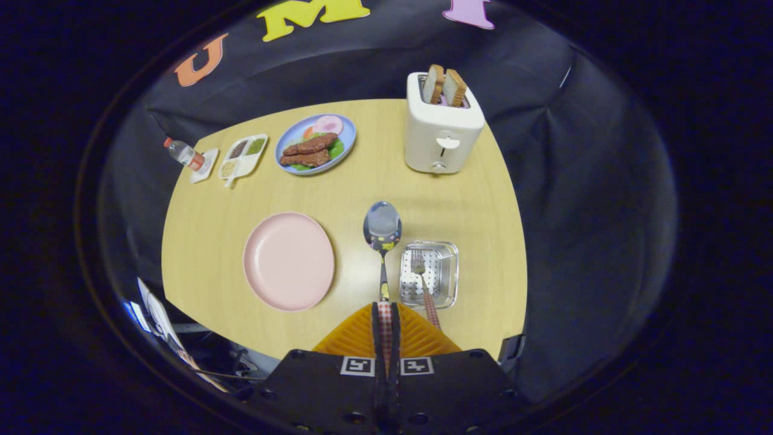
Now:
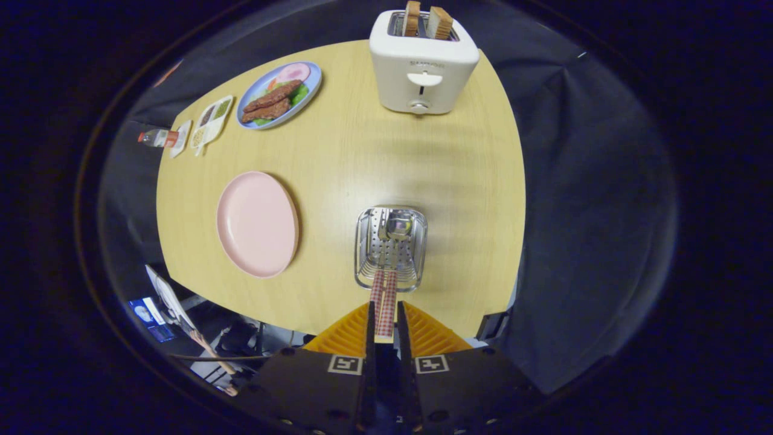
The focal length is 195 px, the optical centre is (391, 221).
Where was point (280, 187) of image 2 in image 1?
[321, 230]
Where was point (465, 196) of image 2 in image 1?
[477, 239]
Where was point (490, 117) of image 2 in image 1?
[490, 173]
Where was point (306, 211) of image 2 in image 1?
[341, 255]
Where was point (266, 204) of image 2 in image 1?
[301, 243]
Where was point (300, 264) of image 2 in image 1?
[329, 302]
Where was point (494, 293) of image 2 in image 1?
[509, 317]
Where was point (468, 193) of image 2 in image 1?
[479, 236]
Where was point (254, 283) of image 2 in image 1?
[273, 319]
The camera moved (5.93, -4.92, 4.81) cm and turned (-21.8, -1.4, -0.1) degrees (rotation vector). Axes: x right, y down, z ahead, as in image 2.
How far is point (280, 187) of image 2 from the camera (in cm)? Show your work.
In image 1: (321, 230)
Lens distortion: too large to triangulate
Depth ≈ 27.5 cm
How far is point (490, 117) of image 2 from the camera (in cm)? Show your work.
In image 1: (490, 173)
Lens distortion: too large to triangulate
Depth ≈ 28.1 cm
